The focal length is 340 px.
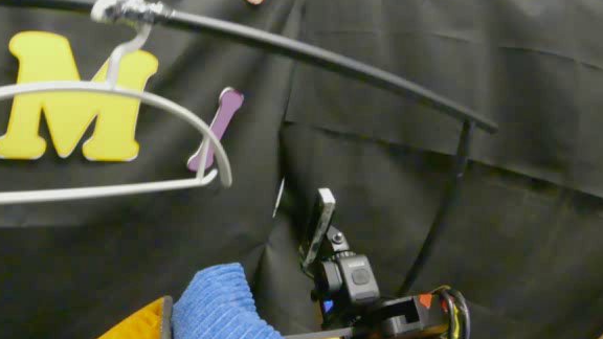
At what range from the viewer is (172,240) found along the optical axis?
848 millimetres

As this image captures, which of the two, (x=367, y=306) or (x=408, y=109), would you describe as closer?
(x=367, y=306)

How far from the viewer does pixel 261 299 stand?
3.771ft

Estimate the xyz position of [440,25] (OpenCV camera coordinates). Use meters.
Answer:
(0.442, -0.445, 0.840)

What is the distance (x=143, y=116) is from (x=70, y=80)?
8.32 inches

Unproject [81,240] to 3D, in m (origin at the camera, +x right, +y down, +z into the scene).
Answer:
(-0.496, 0.198, 0.638)

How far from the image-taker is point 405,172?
35.33 inches

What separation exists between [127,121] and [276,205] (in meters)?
0.647

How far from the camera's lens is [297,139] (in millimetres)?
1084

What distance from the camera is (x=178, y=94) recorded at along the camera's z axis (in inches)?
30.49

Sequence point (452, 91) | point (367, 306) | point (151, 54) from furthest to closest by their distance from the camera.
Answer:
1. point (452, 91)
2. point (151, 54)
3. point (367, 306)

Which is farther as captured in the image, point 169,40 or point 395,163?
point 395,163

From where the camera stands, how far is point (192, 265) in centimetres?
92.7

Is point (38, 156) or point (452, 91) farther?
point (452, 91)

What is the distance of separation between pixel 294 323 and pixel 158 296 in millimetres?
484

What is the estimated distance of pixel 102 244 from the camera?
2.254ft

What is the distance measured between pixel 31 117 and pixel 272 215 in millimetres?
832

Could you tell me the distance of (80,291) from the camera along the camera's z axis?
2.224 feet

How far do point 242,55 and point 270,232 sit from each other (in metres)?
0.677

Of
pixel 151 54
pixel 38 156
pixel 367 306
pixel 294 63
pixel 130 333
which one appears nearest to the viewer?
pixel 130 333

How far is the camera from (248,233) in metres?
1.076

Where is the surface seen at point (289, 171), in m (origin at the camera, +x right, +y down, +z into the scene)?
(-0.039, 0.006, 1.108)

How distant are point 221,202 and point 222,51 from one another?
0.488m
